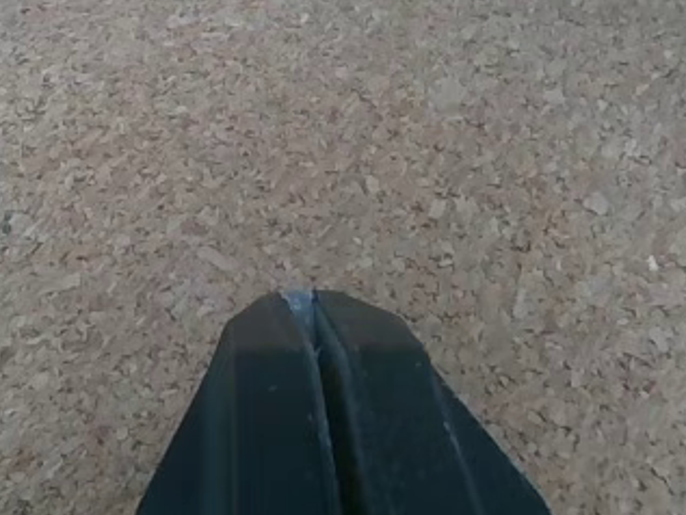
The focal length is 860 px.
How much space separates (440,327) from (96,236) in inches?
1.86

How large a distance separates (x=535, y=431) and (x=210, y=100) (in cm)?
6.8

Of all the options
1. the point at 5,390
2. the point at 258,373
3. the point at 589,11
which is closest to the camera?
the point at 258,373

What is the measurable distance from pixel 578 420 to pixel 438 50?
6.6 cm

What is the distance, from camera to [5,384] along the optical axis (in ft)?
0.325

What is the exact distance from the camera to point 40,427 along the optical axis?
0.096m

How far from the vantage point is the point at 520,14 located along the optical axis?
15.0 centimetres

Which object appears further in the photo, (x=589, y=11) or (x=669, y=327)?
(x=589, y=11)

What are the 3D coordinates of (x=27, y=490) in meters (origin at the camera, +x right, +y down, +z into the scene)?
(-0.035, 0.026, 0.092)

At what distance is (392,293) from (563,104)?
0.046 m

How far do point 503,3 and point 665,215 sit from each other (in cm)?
4.9

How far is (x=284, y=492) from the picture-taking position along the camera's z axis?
0.064m

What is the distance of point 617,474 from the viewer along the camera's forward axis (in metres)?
0.101

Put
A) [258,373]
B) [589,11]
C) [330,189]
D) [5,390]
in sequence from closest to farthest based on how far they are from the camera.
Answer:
[258,373] < [5,390] < [330,189] < [589,11]

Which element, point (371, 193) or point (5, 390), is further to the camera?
point (371, 193)

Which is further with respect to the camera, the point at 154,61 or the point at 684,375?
the point at 154,61

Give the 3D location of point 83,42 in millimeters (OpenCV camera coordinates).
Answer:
(-43, -36, 136)

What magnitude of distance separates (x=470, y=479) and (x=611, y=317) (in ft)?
0.169

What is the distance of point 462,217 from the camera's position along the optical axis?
4.78 inches

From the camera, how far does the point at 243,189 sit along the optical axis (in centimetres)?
12.1

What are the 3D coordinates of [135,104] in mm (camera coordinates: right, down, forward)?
(-32, -24, 129)

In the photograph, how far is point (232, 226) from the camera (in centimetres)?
11.7

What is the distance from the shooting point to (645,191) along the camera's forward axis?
0.128m
